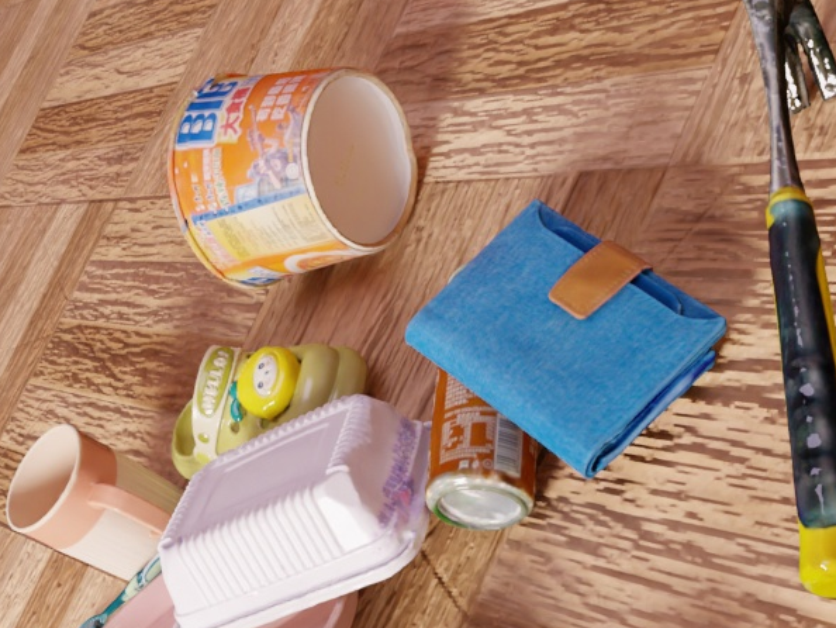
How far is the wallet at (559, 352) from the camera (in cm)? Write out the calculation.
Edge pixels: (470, 261), (667, 409)
Physical size ≈ 12.6 cm
Size in the image = sqrt((667 - 470)^2 + (409 - 261)^2) = 246 px
Focal length ≈ 1290 px
Depth = focal length * physical size / size in the image = 1290 * 12.6 / 246 = 66.1 cm
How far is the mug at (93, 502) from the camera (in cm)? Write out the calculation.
Edge pixels: (17, 466), (161, 535)
Physical size ≈ 11.2 cm
Size in the image = sqrt((161 - 17)^2 + (535 - 466)^2) = 160 px
Depth = focal length * physical size / size in the image = 1290 * 11.2 / 160 = 90.3 cm
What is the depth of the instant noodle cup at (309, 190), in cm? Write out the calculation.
Edge pixels: (168, 176), (417, 176)
Physical size ≈ 17.0 cm
Size in the image = 417 - 168 = 249 px
Depth = focal length * physical size / size in the image = 1290 * 17.0 / 249 = 88.1 cm
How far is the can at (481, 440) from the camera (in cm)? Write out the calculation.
Edge pixels: (447, 371), (447, 523)
Physical size ≈ 8.3 cm
Size in the image = 523 - 371 = 152 px
Depth = focal length * physical size / size in the image = 1290 * 8.3 / 152 = 70.4 cm
